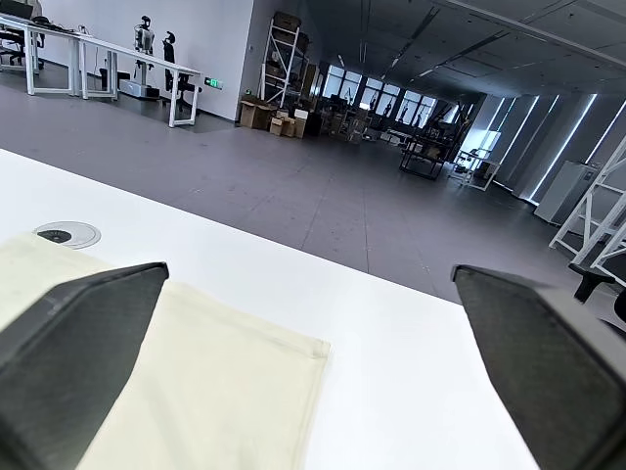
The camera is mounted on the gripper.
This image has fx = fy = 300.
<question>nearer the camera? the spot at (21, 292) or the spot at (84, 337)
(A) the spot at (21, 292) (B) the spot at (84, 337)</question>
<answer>(B)</answer>
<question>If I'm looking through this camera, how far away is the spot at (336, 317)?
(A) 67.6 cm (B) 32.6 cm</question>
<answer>(B)</answer>
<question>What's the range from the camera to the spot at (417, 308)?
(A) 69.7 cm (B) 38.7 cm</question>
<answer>(B)</answer>
